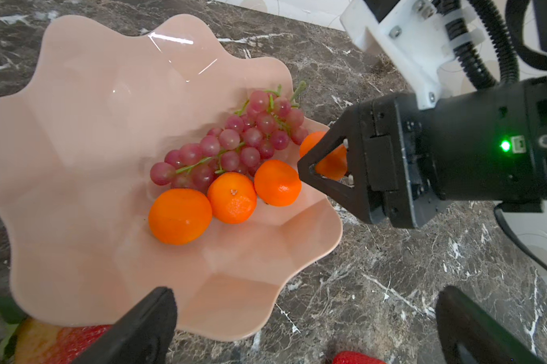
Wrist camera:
Which sideways nudge to the tangerine @ (181, 209) is the risky one with the strawberry @ (48, 345) nearby, left or right from the camera's view? Left.
With a barrier placed midway between the strawberry @ (48, 345) and the tangerine @ (181, 209), which side of it in the image, right or left, would the arm reach to grab the tangerine @ (181, 209)? Right.
Would cropping away the left half of this picture keep the part of the fruit bowl @ (59, 148) in view? No.
